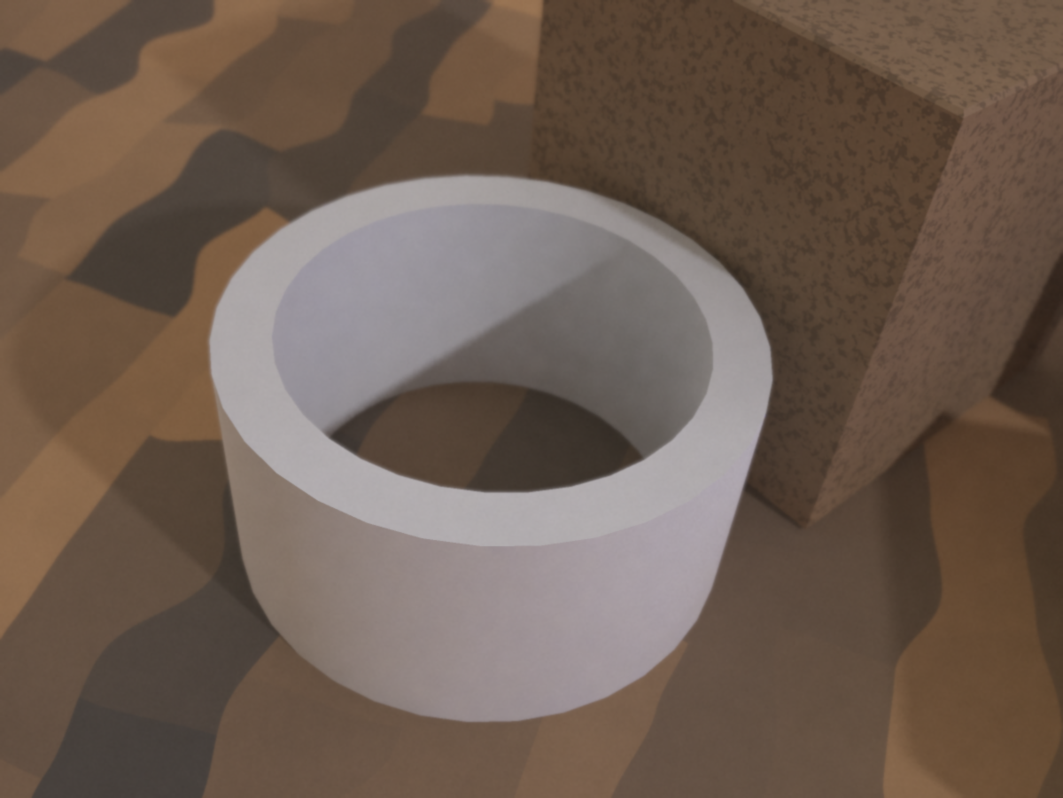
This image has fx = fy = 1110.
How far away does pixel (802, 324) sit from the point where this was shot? 204mm
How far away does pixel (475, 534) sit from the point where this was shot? 159mm
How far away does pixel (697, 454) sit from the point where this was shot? 173mm
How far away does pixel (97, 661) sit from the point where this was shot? 193mm
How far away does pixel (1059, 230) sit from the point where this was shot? 223mm
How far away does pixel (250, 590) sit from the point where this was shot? 206mm
